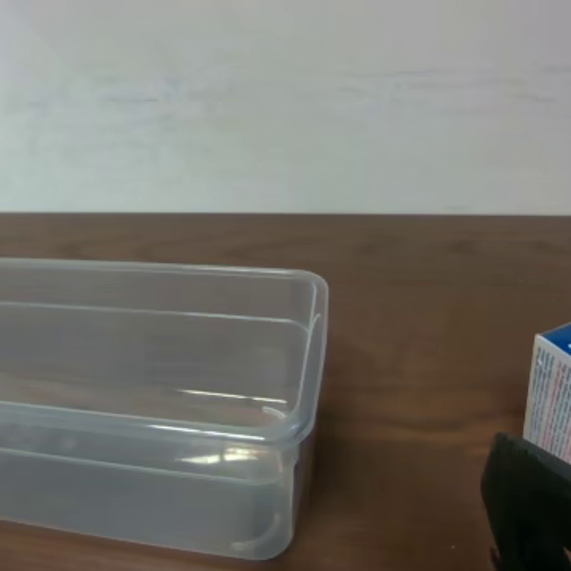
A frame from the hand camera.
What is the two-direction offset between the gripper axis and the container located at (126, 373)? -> left: 7.3 cm, down: 13.5 cm
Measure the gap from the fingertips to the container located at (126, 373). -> 27.5 cm
